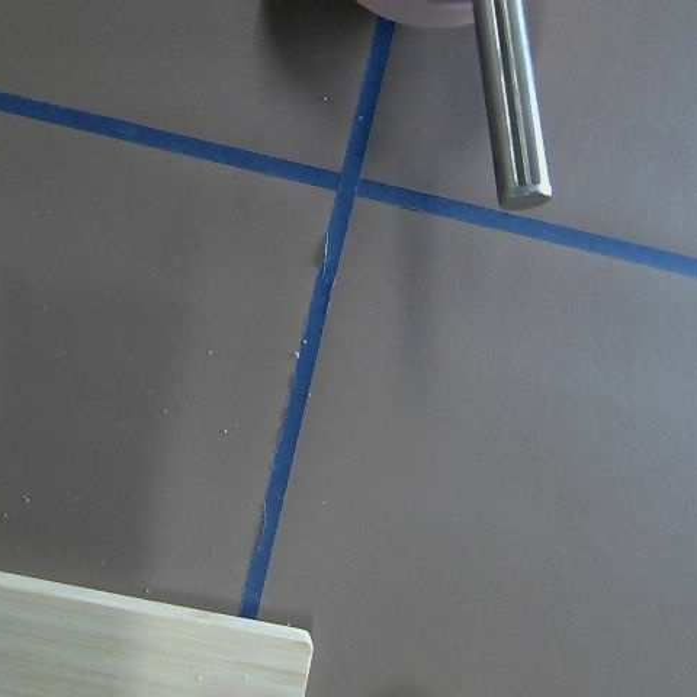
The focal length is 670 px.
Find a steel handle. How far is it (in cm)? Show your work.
Position in the image: (520, 167)
Edges: (487, 105), (536, 99)
Size in the image = √((536 − 487)² + (105 − 99)²) = 49 px
True size ≈ 1.8 cm
Distance from the camera = focal length × true size ÷ size in the image = 670 × 1.8 ÷ 49 = 24.6 cm
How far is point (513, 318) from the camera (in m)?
0.363
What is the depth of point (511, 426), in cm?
36.4
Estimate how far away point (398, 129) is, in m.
0.359
